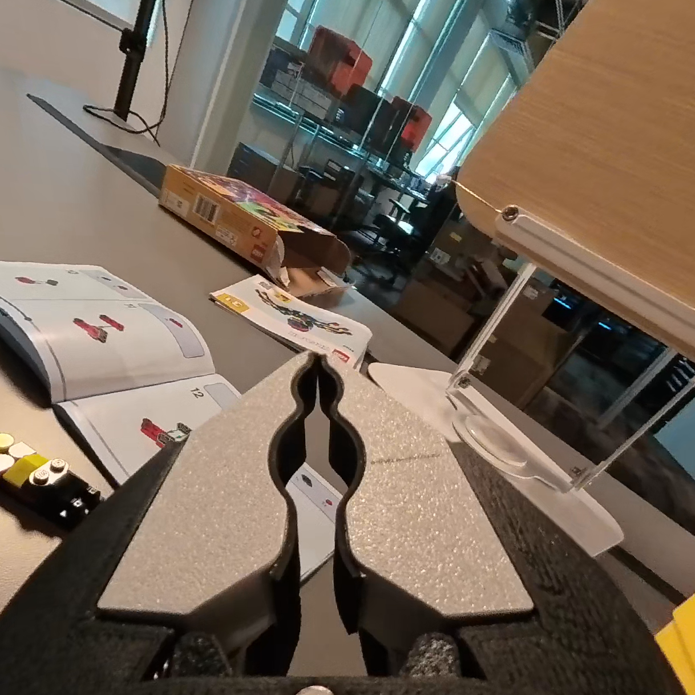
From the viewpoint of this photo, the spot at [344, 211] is 4873mm away.
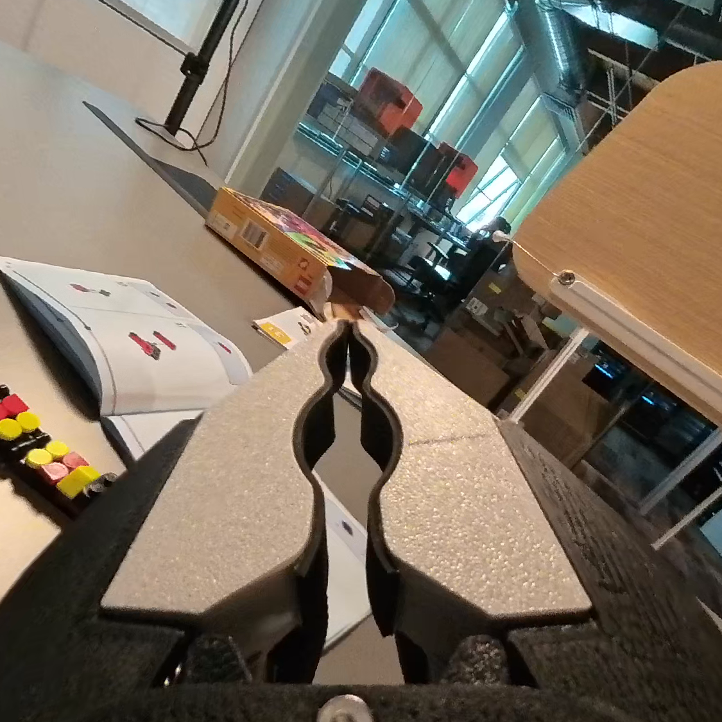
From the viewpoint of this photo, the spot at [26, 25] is 2549mm away.
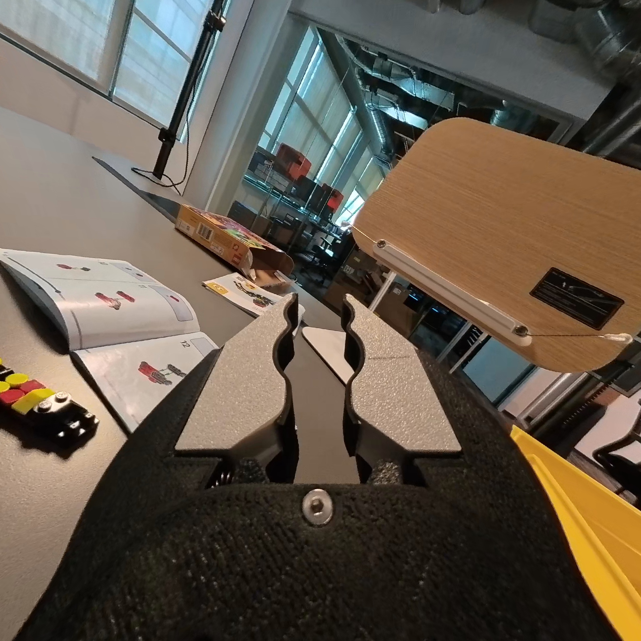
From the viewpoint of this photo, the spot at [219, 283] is 386mm away.
